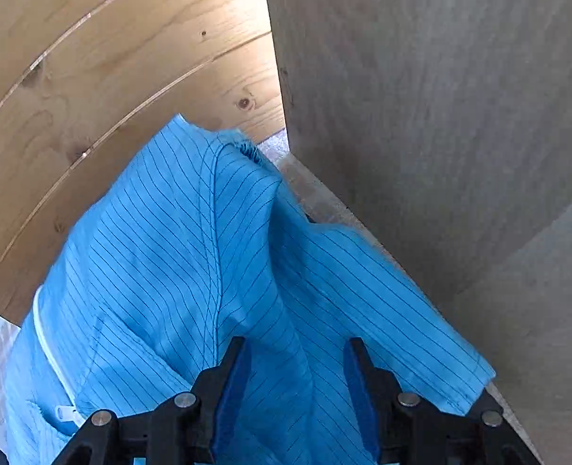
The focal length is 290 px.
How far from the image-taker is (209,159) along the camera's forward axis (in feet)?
0.414

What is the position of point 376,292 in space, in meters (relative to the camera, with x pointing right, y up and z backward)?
(0.036, -0.024, -0.110)

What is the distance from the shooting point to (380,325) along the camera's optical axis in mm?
106

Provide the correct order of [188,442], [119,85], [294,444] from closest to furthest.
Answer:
[188,442] < [294,444] < [119,85]

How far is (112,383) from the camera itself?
103 millimetres

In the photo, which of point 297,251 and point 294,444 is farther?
point 297,251

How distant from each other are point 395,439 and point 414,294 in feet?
0.202

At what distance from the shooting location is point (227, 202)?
120mm

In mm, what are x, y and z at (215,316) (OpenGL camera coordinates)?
(-30, -34, -114)

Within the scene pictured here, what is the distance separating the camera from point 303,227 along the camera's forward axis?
128mm

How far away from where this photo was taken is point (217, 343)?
0.111 m

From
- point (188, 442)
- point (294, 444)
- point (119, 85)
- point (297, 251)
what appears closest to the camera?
point (188, 442)

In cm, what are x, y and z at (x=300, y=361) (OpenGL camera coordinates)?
(0.6, -5.2, -11.0)

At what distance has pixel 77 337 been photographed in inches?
4.66

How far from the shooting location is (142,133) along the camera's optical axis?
235mm

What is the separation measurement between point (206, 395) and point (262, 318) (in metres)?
0.043

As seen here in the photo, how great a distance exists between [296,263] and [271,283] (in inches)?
0.72

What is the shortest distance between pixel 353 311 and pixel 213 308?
5.8cm

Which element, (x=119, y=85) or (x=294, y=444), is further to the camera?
(x=119, y=85)

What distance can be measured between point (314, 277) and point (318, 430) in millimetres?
66

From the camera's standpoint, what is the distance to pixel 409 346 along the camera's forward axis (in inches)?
3.93

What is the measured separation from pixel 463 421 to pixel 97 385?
0.152 metres
